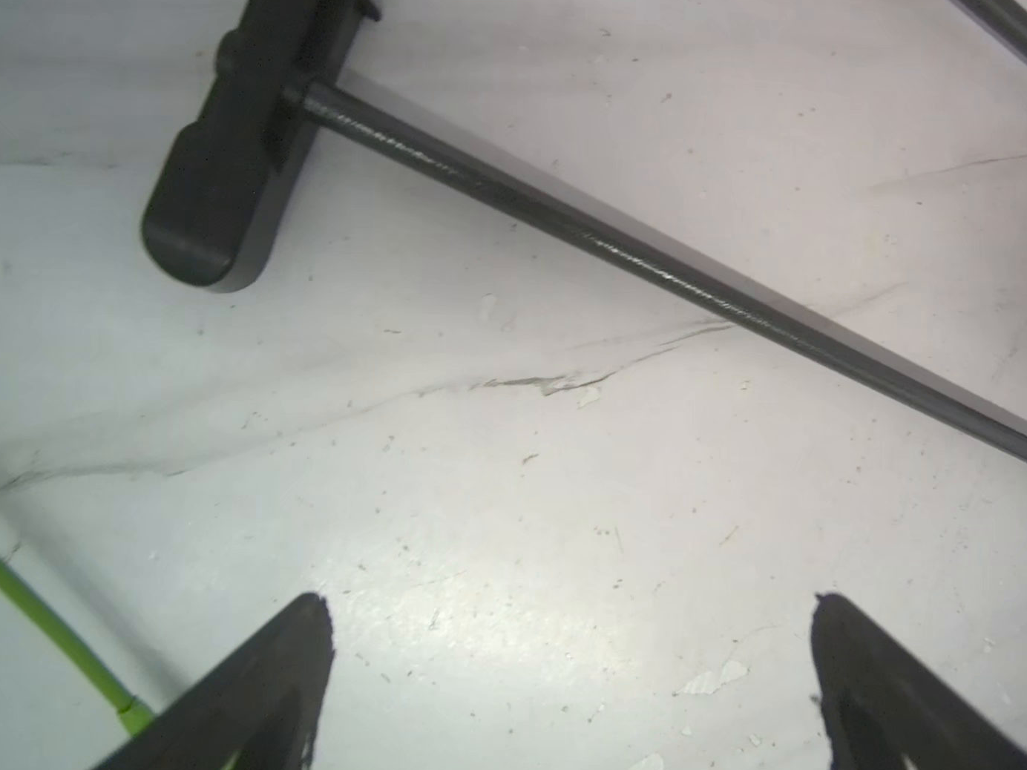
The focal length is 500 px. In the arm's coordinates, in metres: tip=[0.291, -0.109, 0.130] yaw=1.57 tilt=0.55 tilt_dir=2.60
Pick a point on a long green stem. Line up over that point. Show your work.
Long green stem: at (91, 672)
Spot straight below the gripper: (493, 472)
Gap right in the picture ~ -0.127 m
Gap up in the picture ~ -0.047 m
Picture right, in the arm's axes = (cos(yaw), sin(yaw)) = (cos(1.57), sin(1.57)) = (0.001, 1.000)
Picture up, in the arm's axes = (-sin(yaw), cos(yaw)) = (-1.000, 0.001)
Move = gap right * picture right + gap up * picture up = -0.127 * (0.001, 1.000) + (-0.047) * (-1.000, 0.001) = (0.047, -0.127) m
Goal = tip + move = (0.291, -0.109) + (0.047, -0.127) = (0.338, -0.236) m
Length of the move = sqrt(0.047**2 + (-0.127)**2) = 0.135 m
Lined up already (within 0.02 m)? 0.135 >= 0.02, so no
